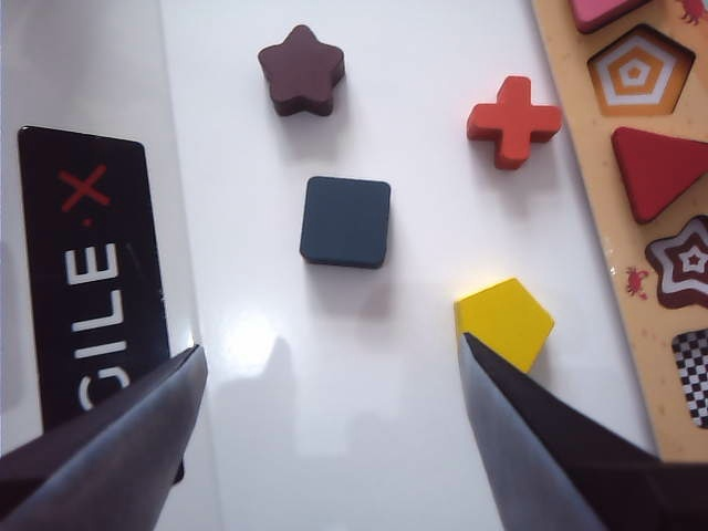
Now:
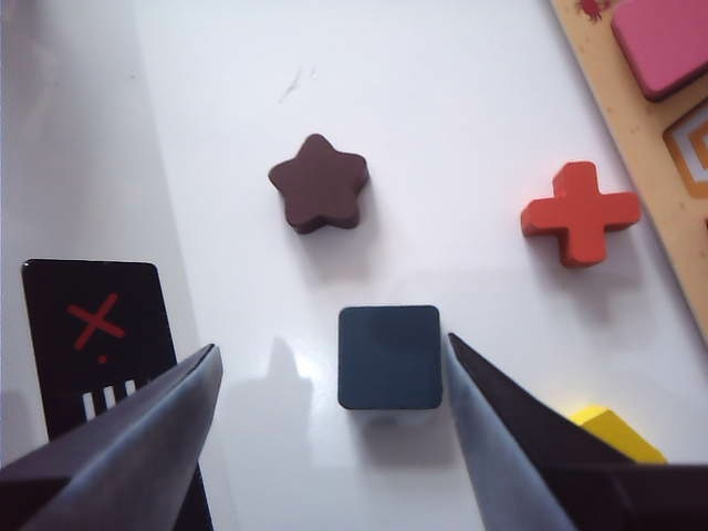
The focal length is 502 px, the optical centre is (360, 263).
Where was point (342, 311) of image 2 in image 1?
[310, 179]
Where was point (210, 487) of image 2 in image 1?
[178, 339]
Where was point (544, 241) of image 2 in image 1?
[484, 145]
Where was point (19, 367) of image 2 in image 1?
[8, 223]
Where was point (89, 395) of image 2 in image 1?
[71, 253]
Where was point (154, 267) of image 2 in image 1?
[142, 145]
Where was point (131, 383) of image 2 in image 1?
[111, 246]
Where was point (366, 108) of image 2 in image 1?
[348, 15]
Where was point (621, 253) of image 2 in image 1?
[542, 161]
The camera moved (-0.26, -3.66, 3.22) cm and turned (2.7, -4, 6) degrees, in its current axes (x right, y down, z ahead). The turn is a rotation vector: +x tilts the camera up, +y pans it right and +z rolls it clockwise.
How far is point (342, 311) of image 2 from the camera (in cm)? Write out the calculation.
In image 1: (310, 179)
Lens distortion: small
With the camera's turn undone = (310, 179) rotated by (-2.7, 4, -6) degrees = (338, 207)
Shift in y = 207 - 311 = -104 px
Pixels from centre = 207 - 263 = -56 px
Depth = (focal length * move down - pixels from centre * move ahead) / shift = (502 * (-3.66) - (-56) * 3.22) / (-104) = (-1837.32 - (-180.32)) / (-104) = -1657 / (-104) = 15.9 cm
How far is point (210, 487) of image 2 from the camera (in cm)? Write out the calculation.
In image 1: (178, 339)
Lens distortion: small
With the camera's turn undone = (178, 339) rotated by (-2.7, 4, -6) degrees = (225, 378)
Shift in y = 378 - 487 = -109 px
Pixels from centre = 378 - 263 = 115 px
Depth = (focal length * move down - pixels from centre * move ahead) / shift = (502 * (-3.66) - 115 * 3.22) / (-109) = (-1837.32 - 370.3) / (-109) = -2207.62 / (-109) = 20.3 cm
